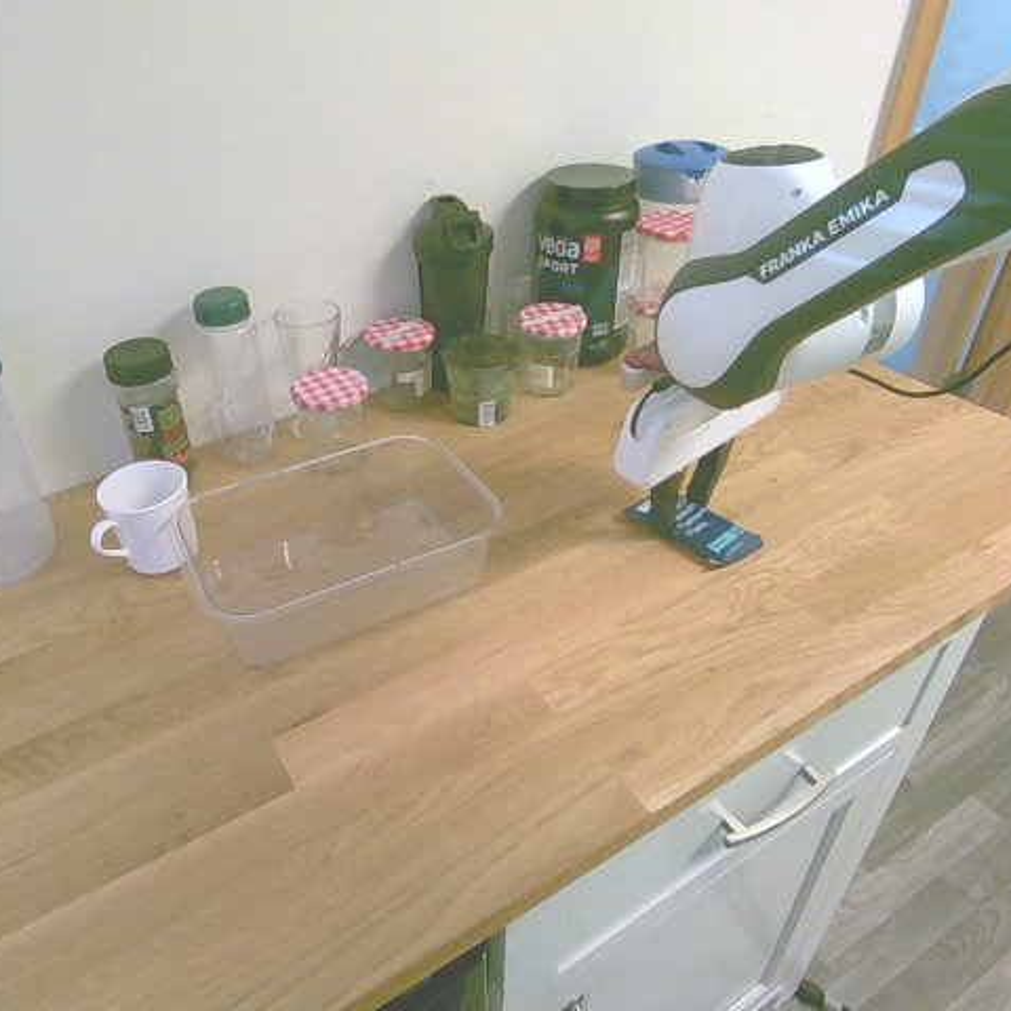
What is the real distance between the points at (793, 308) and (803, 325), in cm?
1.1
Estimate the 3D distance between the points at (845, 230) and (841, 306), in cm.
3.9
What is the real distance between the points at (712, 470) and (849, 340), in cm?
26.0
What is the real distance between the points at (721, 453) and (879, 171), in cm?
37.6
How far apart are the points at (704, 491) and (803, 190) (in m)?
0.311
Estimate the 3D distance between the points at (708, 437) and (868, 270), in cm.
29.6
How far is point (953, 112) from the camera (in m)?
0.375
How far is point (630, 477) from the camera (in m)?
0.685
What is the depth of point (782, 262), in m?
0.459
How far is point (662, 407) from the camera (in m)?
0.654
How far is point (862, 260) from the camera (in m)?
0.422
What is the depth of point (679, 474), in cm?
72.6
